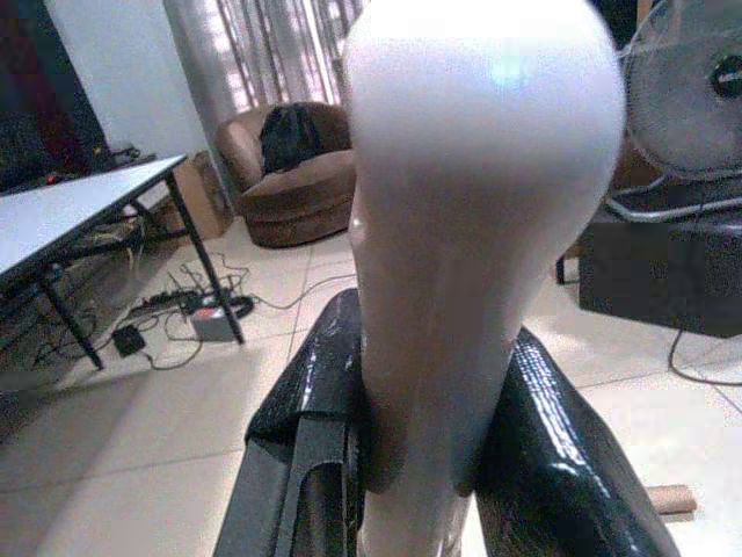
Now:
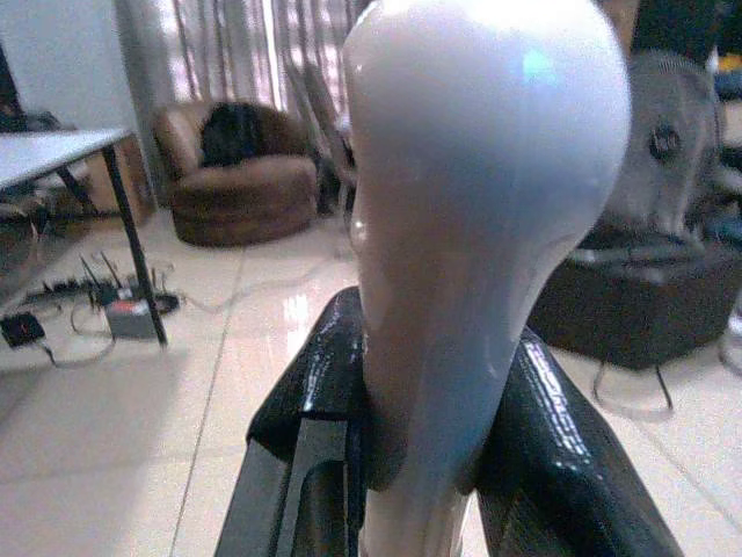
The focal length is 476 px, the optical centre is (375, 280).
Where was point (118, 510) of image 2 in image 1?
[209, 494]
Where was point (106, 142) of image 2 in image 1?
[164, 169]
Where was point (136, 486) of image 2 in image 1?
[222, 473]
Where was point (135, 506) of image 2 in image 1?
[222, 491]
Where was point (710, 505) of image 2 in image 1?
out of view
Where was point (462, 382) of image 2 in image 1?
on the gripper
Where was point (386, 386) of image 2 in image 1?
on the gripper
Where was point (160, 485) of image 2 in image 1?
hidden
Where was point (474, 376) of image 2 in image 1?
on the gripper
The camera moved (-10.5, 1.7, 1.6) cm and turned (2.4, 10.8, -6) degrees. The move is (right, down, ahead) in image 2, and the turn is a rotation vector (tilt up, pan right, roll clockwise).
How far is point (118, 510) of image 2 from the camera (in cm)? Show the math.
In image 1: (209, 494)
Lens distortion: small
Corrected for the turn = (209, 494) rotated by (-2.4, -10.8, 6) degrees = (69, 515)
Disparity in x = 69 - 118 = -49 px
Pixels from centre = 69 - 375 = -306 px
Depth = (focal length * move right - pixels from centre * move ahead) / disparity = (476 * (-10.5) - (-306) * 1.6) / (-49) = (-4998 - (-489.6)) / (-49) = -4508.4 / (-49) = 92.0 cm
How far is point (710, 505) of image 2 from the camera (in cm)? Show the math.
In image 1: out of view, so can't triangulate
Estimated depth ≈ 92.3 cm
